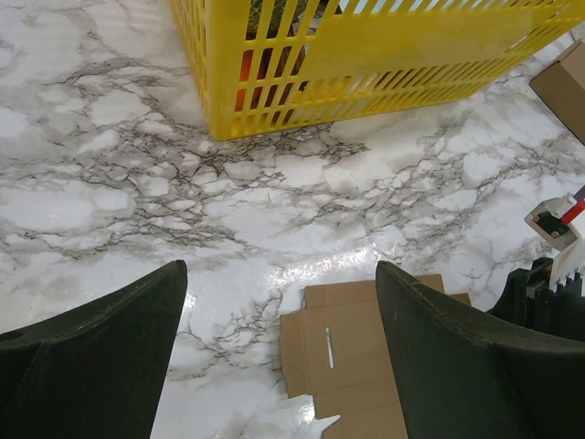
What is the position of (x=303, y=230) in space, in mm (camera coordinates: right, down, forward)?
(9, 8, 394)

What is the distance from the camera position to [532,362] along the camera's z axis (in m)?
0.052

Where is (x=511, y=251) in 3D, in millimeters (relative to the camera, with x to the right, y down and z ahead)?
(285, 37, 468)

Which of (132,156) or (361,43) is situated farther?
(132,156)

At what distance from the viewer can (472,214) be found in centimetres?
46.8

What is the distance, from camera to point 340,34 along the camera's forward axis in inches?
10.41

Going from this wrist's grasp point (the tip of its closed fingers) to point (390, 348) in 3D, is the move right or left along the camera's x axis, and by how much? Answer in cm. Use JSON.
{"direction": "right", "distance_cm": 4.1}

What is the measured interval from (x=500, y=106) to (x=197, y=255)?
19.87 inches

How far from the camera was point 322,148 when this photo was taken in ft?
1.420

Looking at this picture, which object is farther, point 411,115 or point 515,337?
point 411,115

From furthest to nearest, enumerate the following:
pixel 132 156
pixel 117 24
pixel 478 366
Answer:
pixel 117 24
pixel 132 156
pixel 478 366

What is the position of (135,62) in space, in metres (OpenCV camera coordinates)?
(-0.179, -0.181, 0.398)

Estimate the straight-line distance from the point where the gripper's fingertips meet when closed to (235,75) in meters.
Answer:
0.186

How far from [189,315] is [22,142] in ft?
0.759

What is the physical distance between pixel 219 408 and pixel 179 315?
22.3 cm

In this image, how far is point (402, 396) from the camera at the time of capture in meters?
0.117

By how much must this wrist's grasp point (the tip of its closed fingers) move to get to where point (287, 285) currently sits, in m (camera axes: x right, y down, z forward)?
(-0.001, 0.045, 0.222)

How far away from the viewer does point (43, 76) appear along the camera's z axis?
0.364 metres

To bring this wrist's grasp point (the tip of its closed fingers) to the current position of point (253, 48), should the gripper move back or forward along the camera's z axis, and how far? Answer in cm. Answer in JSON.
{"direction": "forward", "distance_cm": 9.9}

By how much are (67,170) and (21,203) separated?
49 millimetres

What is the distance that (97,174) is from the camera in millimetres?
351

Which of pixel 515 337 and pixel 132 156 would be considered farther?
pixel 132 156

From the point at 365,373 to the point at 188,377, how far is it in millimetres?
175

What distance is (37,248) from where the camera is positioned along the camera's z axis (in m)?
0.318

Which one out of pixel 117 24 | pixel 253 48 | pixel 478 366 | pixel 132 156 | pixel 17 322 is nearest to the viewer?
pixel 478 366

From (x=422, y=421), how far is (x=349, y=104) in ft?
1.180

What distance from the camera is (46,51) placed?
373 millimetres
